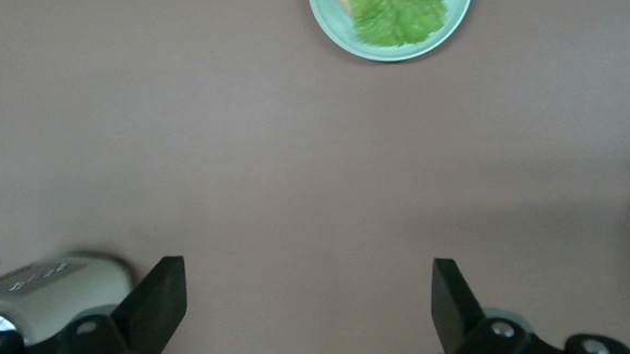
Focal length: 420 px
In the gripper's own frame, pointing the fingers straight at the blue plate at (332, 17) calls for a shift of 0.3 in right and 6.4 in up.
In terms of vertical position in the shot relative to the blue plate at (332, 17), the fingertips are further down.
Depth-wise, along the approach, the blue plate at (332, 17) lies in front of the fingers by 14.5 in.
